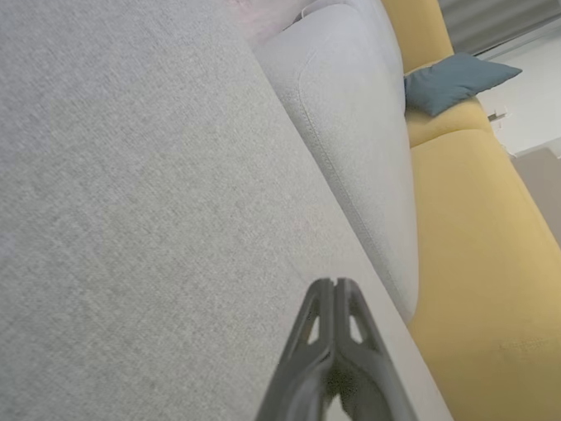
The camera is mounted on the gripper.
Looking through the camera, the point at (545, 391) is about 716 millimetres away.
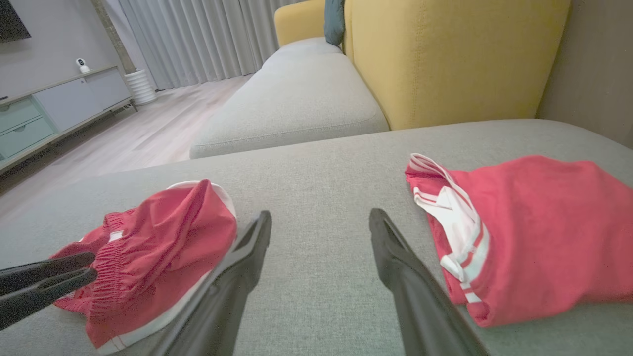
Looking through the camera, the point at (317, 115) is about 637 millimetres away.
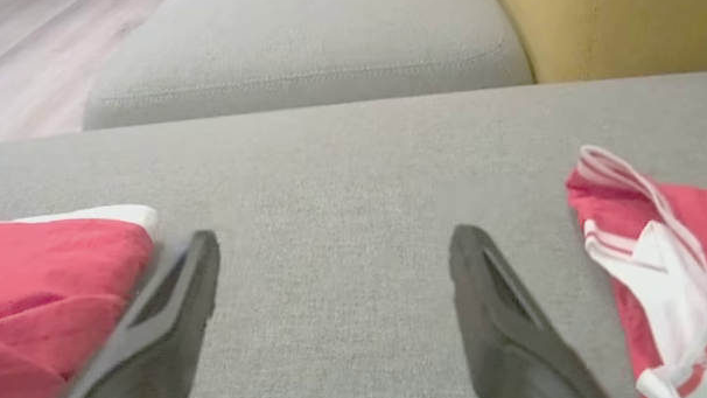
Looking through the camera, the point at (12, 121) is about 1513 millimetres away.
